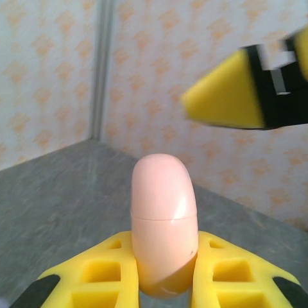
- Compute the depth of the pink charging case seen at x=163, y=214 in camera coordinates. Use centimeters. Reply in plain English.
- Its depth is about 6.9 centimetres.
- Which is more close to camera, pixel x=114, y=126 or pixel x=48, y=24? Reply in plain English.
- It looks like pixel x=48, y=24 is nearer.
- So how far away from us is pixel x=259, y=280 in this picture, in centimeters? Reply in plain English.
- 5.9 centimetres from the camera.
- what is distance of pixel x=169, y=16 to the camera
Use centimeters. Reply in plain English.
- About 67.2 centimetres.
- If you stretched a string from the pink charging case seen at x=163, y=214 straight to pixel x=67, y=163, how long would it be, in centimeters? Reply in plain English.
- Around 67.1 centimetres.
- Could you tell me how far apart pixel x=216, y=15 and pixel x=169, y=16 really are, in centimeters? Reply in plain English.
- That's roughly 13.0 centimetres.
